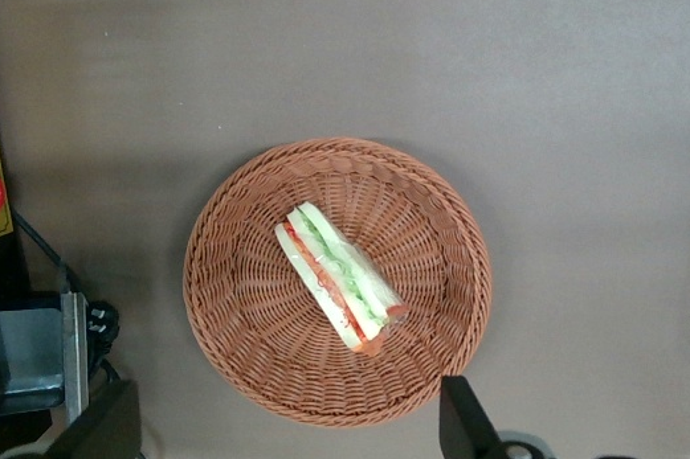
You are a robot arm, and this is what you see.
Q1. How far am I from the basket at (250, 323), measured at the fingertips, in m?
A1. roughly 0.398 meters

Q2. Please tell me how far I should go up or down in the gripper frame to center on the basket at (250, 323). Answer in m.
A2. The up/down offset of the basket at (250, 323) from the tool axis, in the gripper's own frame, is 0.127 meters down.

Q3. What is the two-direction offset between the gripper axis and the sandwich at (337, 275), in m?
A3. Go 0.006 meters to the left and 0.049 meters down.

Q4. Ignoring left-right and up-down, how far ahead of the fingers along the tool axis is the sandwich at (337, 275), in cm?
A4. Estimated 27.7 centimeters.

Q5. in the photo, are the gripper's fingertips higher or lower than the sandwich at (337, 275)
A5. In the photo, the gripper's fingertips appear lower than the sandwich at (337, 275).

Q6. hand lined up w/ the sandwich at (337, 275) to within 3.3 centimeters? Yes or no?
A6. No.

